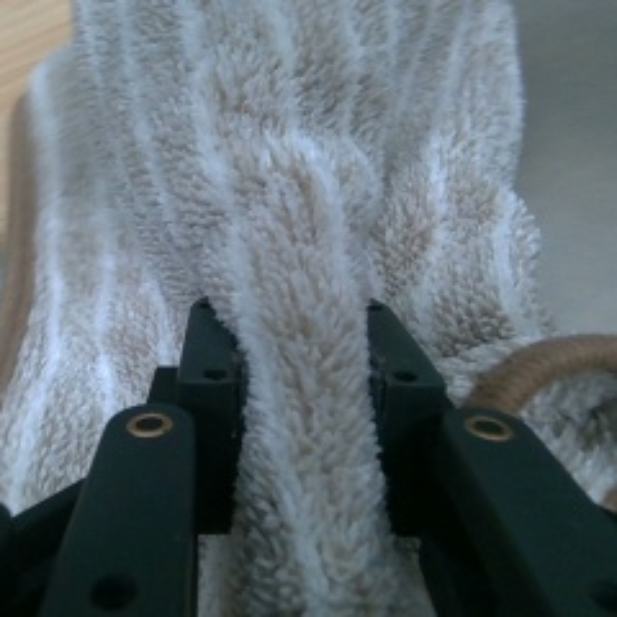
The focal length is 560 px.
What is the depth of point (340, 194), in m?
0.096
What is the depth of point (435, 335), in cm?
9.7
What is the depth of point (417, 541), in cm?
7.7
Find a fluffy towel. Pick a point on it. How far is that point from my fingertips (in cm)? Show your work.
Where the fingertips would meet: at (279, 346), depth ≈ 11.4 cm
Fluffy towel: at (273, 137), depth ≈ 9.8 cm
Ahead = object depth - fingertip depth = 9.8 - 11.4 = -1.6 cm
Right of the fingertips ≈ -0.2 cm
Down from the fingertips ≈ -3.8 cm
Total distance = sqrt(ahead^2 + right^2 + down^2) = sqrt((-1.6)^2 + (-0.2)^2 + (-3.8)^2) = 4.1 cm
